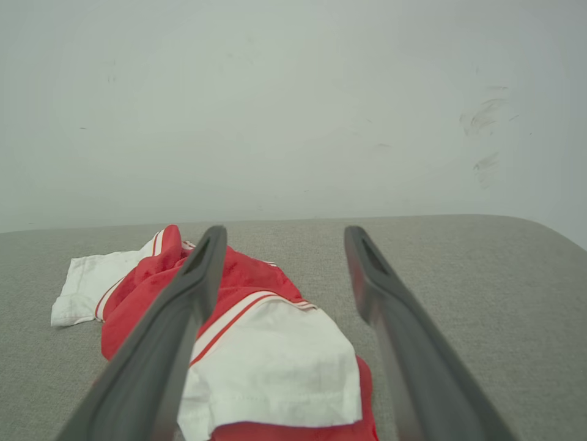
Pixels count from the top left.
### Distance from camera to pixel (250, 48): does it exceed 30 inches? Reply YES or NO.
NO

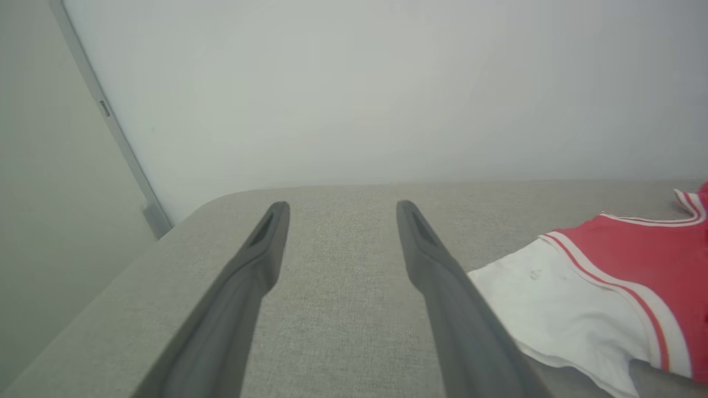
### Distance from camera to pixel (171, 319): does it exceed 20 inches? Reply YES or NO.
NO

